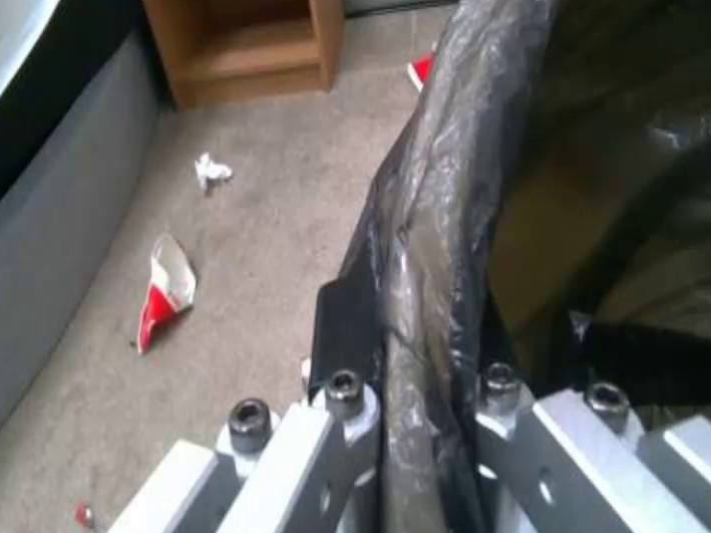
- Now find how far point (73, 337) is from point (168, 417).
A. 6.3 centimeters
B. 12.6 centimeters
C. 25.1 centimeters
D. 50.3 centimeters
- C
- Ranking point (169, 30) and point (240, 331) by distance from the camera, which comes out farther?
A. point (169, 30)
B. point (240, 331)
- A
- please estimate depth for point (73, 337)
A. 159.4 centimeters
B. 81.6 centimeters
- B
